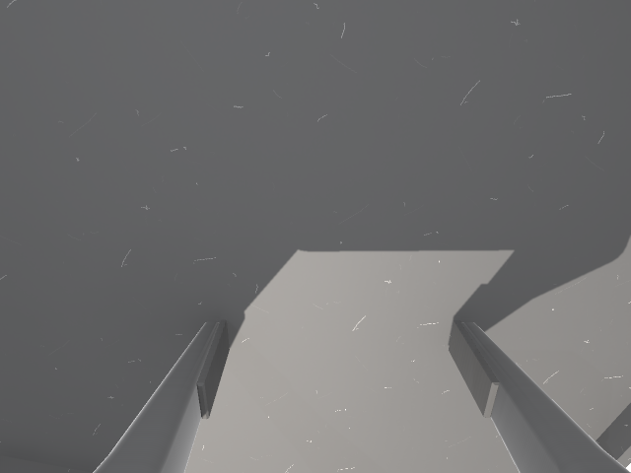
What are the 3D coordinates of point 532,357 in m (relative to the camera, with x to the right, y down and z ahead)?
(0.072, 0.040, 0.121)

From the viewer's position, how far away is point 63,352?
0.375 ft

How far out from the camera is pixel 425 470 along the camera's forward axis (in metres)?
0.141

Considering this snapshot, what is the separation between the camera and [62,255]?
10.1 cm

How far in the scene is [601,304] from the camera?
0.113 meters

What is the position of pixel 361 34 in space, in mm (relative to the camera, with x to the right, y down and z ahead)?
(10, -45, 82)

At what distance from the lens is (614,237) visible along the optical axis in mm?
104

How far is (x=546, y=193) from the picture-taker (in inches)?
3.87

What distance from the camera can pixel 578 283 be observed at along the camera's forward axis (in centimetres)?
11.0

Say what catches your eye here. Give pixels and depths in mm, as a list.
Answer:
- tray (312, 224): 100 mm

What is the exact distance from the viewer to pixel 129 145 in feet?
0.296
